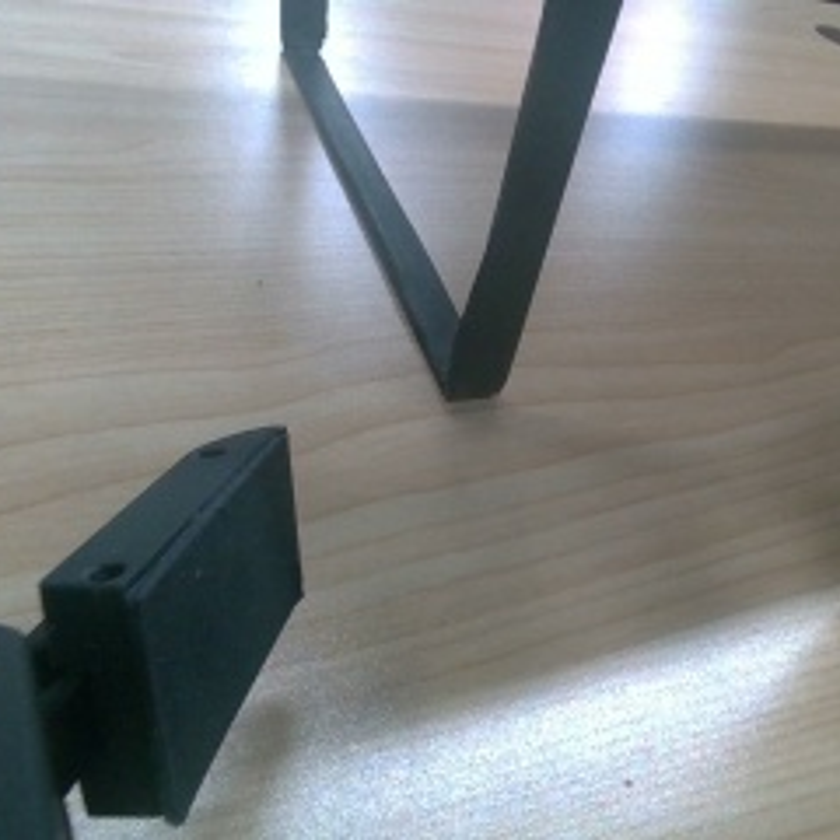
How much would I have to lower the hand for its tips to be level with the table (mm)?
I'd estimate 39 mm.
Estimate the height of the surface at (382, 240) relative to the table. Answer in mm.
Its height is 0 mm.
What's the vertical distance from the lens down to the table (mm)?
The camera is at 119 mm.
